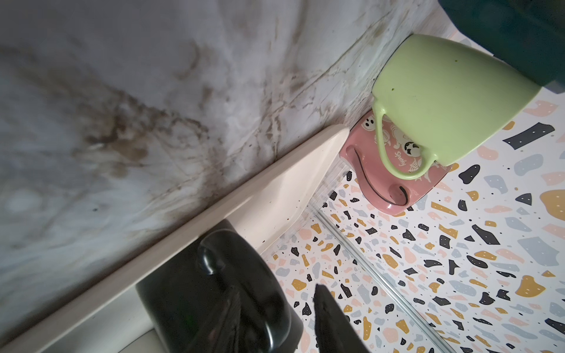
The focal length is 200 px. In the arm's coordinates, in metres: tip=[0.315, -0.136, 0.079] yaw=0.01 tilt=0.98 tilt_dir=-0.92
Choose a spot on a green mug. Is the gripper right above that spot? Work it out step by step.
Green mug: at (448, 92)
Where the gripper would land: (268, 288)
Gap right in the image: about 0.196 m
Gap up in the image: about -0.017 m, after correcting for the viewing angle (in raw pixels, the point is above the landing spot)
Image right, in the arm's axes = (cos(yaw), sin(yaw)) = (cos(0.01), sin(0.01)) = (1.000, 0.010)
Image up, in the arm's axes = (-sin(yaw), cos(yaw)) = (-0.010, 1.000)
Move = gap right * image right + gap up * image up = 0.196 * (1.000, 0.010) + (-0.017) * (-0.010, 1.000) = (0.196, -0.015) m
New position = tip + move = (0.315, -0.136) + (0.196, -0.015) = (0.511, -0.151) m
Length of the move = sqrt(0.196^2 + (-0.015)^2) = 0.197 m
Lined up (within 0.02 m)? 0.197 >= 0.02, so no
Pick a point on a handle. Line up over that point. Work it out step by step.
Handle: at (428, 157)
Where the gripper would land: (268, 288)
Gap right in the image: about 0.180 m
Gap up in the image: about -0.062 m, after correcting for the viewing angle (in raw pixels, the point is above the landing spot)
Image right, in the arm's axes = (cos(yaw), sin(yaw)) = (cos(0.01), sin(0.01)) = (1.000, 0.010)
Image up, in the arm's axes = (-sin(yaw), cos(yaw)) = (-0.010, 1.000)
Move = gap right * image right + gap up * image up = 0.180 * (1.000, 0.010) + (-0.062) * (-0.010, 1.000) = (0.181, -0.060) m
New position = tip + move = (0.315, -0.136) + (0.181, -0.060) = (0.496, -0.196) m
Length of the move = sqrt(0.181^2 + (-0.060)^2) = 0.191 m
Lined up before the move (within 0.02 m)? 0.191 >= 0.02, so no
